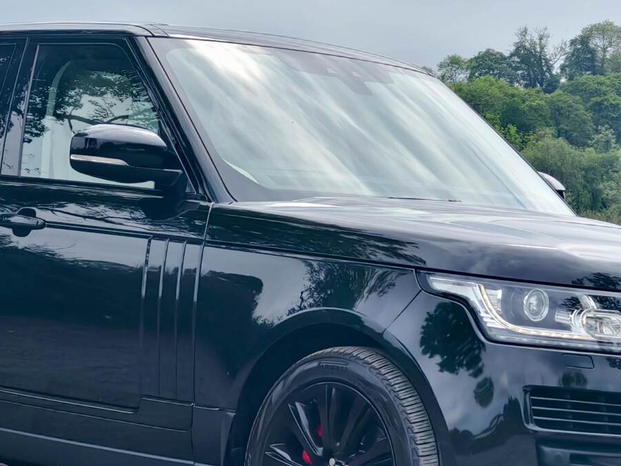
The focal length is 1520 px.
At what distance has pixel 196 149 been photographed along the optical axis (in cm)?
544

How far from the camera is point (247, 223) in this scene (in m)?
5.17

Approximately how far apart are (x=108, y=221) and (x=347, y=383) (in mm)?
1333

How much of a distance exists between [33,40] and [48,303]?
1.20 meters

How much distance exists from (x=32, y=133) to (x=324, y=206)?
58.9 inches

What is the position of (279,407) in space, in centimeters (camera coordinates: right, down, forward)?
(-10, 56, 493)

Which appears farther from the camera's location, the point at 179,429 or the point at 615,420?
the point at 179,429

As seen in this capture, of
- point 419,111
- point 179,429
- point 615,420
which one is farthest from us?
point 419,111

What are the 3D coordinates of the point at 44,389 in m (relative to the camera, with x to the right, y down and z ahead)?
(-1.01, 0.59, 5.79)

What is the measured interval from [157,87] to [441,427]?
1.87m

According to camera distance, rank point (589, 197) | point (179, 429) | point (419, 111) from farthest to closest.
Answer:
1. point (589, 197)
2. point (419, 111)
3. point (179, 429)

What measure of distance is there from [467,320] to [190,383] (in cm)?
121

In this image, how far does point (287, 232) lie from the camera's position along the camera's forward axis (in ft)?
16.5

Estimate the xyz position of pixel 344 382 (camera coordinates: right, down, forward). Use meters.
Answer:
(0.10, 0.46, 4.74)

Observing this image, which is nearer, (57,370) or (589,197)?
(57,370)

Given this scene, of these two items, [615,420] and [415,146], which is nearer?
[615,420]

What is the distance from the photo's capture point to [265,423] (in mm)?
4962

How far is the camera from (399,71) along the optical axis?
6671mm

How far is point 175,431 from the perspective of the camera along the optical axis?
535 cm

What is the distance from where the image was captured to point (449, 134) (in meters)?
6.28

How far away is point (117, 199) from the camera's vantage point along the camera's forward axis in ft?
18.4

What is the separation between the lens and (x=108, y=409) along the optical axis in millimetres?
5549

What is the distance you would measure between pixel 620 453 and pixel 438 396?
550 mm
